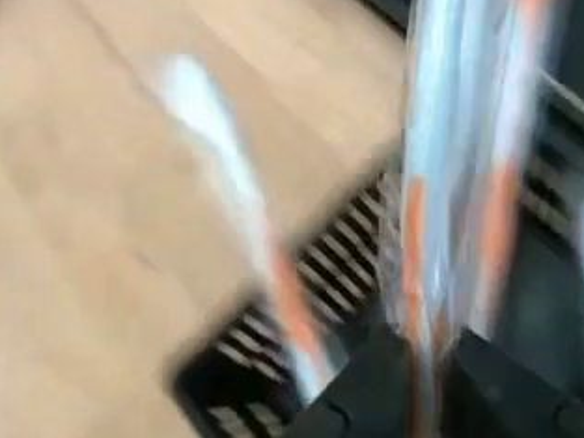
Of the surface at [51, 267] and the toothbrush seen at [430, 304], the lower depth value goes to the toothbrush seen at [430, 304].
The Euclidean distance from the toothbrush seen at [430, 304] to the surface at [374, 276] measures 13 centimetres.
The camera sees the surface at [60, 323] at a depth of 30 centimetres.
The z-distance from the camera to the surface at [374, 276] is 23 centimetres.
